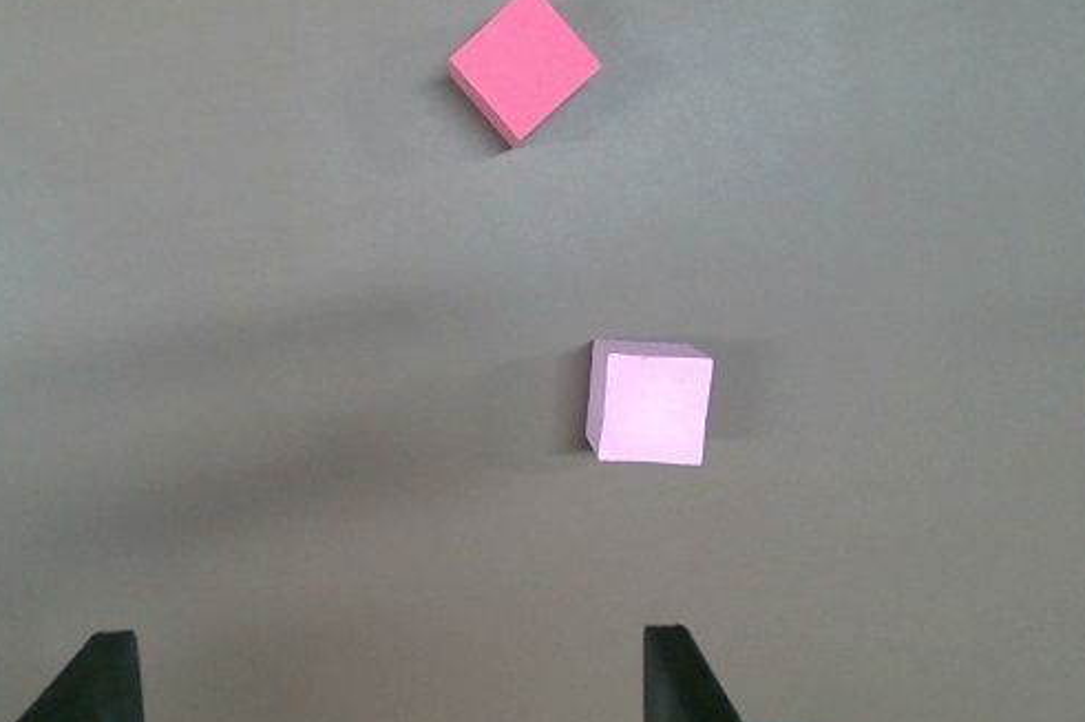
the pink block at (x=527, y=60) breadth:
2.5 inches
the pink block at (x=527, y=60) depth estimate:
18.1 inches
